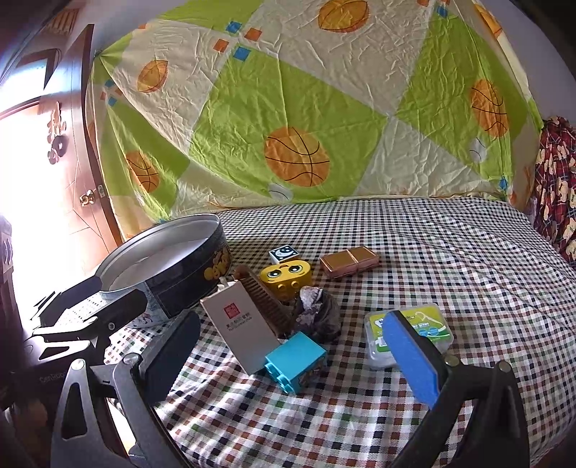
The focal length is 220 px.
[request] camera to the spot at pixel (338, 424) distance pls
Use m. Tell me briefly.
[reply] I'd estimate 0.125 m.
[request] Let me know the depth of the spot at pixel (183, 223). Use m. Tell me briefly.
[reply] Its depth is about 0.455 m.
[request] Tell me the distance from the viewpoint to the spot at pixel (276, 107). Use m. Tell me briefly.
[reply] The depth is 0.448 m.
